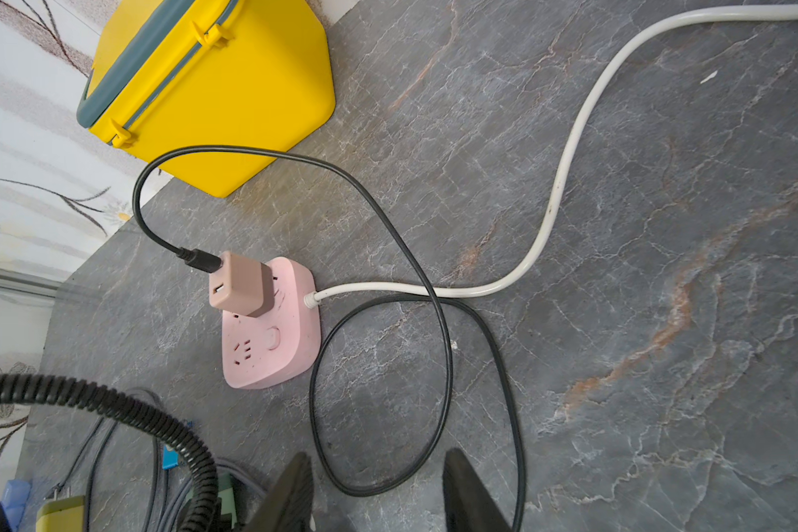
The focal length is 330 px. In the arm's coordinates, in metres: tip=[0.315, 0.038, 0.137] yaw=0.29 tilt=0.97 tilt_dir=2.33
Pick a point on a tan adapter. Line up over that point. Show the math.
Tan adapter: pixel (241, 283)
Spot straight below the gripper: (492, 447)
Error right in the image ≈ -0.162 m
Error up in the image ≈ 0.107 m
Image right, in the arm's axes = (cos(yaw), sin(yaw)) = (cos(0.29), sin(0.29)) = (0.958, 0.286)
Image up, in the arm's axes = (-sin(yaw), cos(yaw)) = (-0.286, 0.958)
Move = error right × image right + error up × image up = -0.162 × (0.958, 0.286) + 0.107 × (-0.286, 0.958) = (-0.186, 0.056) m
Goal = tip + move = (0.315, 0.038) + (-0.186, 0.056) = (0.129, 0.094) m
Length of the move = √((-0.186)² + 0.056²) = 0.194 m
Lined up already (within 0.02 m)? 0.194 ≥ 0.02, so no
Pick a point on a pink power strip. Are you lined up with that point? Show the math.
Pink power strip: pixel (270, 345)
Spot straight below the gripper: (492, 447)
Error right in the image ≈ -0.158 m
Error up in the image ≈ 0.066 m
Image right, in the arm's axes = (cos(yaw), sin(yaw)) = (cos(0.29), sin(0.29)) = (0.958, 0.286)
Image up, in the arm's axes = (-sin(yaw), cos(yaw)) = (-0.286, 0.958)
Move = error right × image right + error up × image up = -0.158 × (0.958, 0.286) + 0.066 × (-0.286, 0.958) = (-0.170, 0.018) m
Goal = tip + move = (0.315, 0.038) + (-0.170, 0.018) = (0.145, 0.056) m
Length of the move = √((-0.170)² + 0.018²) = 0.171 m
Lined up (within 0.02 m)? 0.171 ≥ 0.02, so no
